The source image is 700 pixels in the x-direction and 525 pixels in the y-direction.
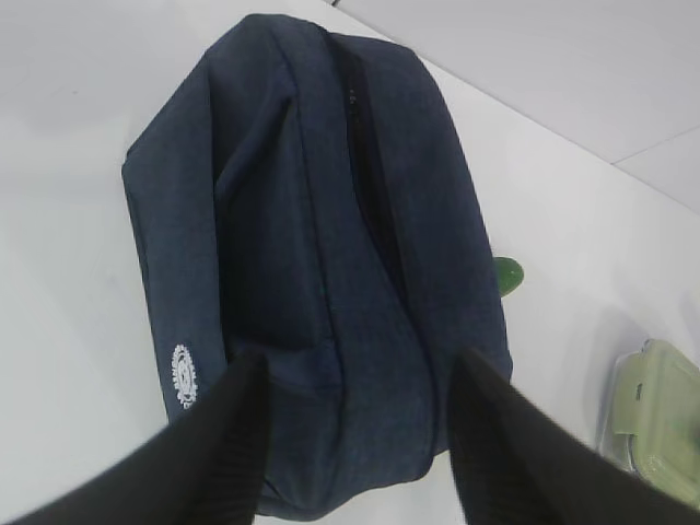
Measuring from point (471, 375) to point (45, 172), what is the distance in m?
0.262

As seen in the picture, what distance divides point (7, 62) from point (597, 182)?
509mm

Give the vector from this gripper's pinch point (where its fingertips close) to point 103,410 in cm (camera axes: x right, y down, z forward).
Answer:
(-12.6, 4.9, 14.8)

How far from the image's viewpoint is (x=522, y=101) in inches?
19.89

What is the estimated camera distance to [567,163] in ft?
1.749

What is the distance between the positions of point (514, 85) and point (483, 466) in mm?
453

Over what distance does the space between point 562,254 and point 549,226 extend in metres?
0.028

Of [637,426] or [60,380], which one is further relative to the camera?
[637,426]

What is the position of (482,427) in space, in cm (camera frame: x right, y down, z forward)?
(2.3, 3.1, 9.3)

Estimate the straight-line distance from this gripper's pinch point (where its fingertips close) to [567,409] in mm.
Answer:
381

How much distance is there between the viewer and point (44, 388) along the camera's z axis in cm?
25.7

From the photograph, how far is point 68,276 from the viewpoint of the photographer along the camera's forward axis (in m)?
0.275

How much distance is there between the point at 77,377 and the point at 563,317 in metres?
0.380

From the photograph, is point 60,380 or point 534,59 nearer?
point 60,380

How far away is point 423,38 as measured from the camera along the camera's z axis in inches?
17.92

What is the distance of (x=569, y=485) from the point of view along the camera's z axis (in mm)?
69

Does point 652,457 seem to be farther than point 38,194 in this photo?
Yes

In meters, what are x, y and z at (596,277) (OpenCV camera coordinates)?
(0.231, 0.029, 0.511)

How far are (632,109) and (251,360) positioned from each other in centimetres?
49.7

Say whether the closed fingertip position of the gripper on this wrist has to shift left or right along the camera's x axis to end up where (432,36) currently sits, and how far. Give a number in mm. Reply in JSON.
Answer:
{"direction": "right", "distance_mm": 65}

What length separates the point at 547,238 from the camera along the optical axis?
19.18 inches

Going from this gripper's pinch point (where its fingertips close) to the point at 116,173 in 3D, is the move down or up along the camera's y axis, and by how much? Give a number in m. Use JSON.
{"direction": "up", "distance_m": 0.073}

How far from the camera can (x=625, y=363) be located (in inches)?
18.86

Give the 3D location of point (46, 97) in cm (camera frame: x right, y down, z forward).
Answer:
(-16.4, -8.0, 29.0)

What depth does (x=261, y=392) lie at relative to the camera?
10.6cm
